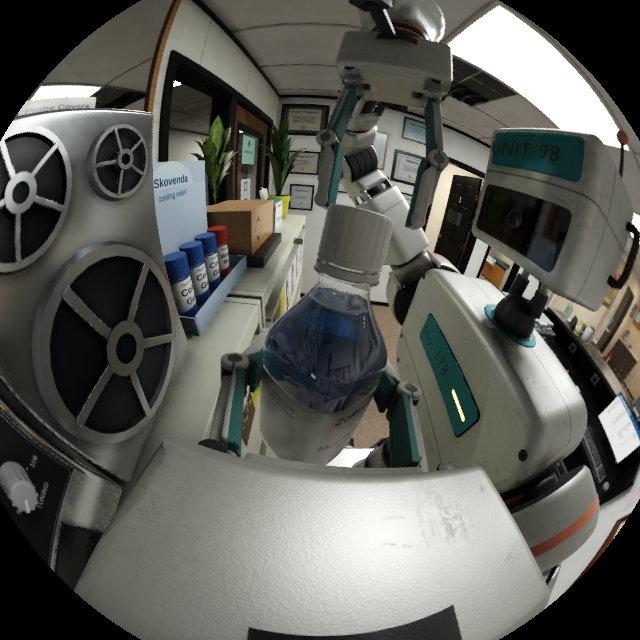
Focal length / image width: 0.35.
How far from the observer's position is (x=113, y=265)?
0.121 meters

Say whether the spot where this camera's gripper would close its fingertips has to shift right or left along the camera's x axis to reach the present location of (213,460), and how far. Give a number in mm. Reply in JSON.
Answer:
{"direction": "left", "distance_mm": 26}

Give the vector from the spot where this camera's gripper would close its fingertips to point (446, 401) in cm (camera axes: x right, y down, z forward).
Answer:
(18.1, 8.6, 9.8)

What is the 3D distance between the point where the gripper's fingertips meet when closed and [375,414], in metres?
1.653

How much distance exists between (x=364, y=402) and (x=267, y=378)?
66 millimetres

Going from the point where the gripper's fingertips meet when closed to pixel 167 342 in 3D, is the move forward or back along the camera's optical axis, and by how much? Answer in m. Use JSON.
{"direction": "forward", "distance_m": 0.046}

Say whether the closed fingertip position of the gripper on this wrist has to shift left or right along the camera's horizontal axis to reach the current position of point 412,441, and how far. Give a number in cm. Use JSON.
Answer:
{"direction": "right", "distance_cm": 3.9}

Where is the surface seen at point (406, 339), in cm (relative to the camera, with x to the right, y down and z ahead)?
(18.7, 4.2, 45.3)

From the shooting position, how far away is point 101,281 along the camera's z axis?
111 mm

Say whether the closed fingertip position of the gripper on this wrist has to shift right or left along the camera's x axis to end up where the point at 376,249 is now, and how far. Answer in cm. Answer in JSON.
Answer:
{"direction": "right", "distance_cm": 2.6}

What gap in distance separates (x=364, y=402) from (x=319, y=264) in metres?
0.092

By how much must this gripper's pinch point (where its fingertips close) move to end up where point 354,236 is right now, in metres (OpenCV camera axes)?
(0.015, -0.071, -0.071)

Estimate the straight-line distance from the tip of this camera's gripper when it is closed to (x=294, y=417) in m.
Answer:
0.055

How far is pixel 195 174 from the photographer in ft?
1.074

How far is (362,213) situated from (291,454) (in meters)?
0.164

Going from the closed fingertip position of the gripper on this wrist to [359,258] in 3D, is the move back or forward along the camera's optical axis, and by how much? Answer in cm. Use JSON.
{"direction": "back", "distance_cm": 6.7}

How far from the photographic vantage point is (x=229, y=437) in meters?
0.067

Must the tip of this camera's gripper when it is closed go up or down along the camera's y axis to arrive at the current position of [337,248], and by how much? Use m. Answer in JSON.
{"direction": "up", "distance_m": 0.067}

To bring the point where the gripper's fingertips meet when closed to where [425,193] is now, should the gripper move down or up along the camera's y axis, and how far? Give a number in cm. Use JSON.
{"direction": "up", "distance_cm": 12.6}

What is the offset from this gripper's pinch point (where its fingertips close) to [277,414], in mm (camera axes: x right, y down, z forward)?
(-30, 32, -31)
